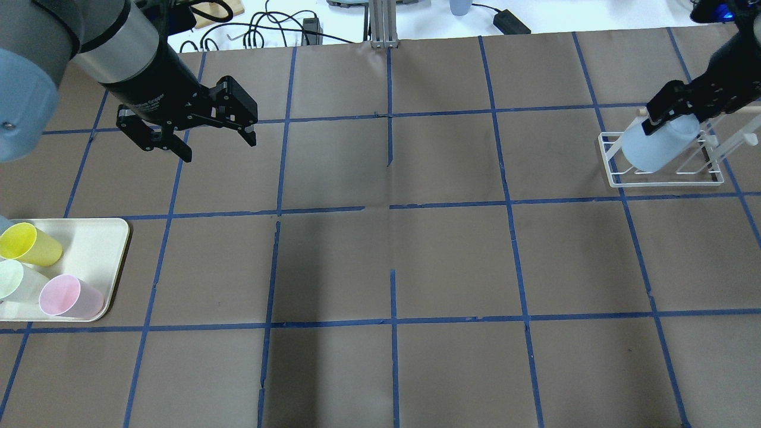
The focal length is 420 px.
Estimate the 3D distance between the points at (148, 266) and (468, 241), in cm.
66.2
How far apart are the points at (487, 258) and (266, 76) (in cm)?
70.3
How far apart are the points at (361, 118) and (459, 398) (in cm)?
63.4
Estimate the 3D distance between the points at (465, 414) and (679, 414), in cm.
35.6
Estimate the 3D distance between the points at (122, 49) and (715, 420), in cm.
98.1
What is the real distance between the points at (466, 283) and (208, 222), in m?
0.56
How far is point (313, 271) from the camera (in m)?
0.83
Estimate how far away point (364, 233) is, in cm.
86.1
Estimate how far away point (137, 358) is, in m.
0.78
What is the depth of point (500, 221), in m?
0.86
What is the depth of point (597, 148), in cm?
90.8
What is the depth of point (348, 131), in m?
0.97
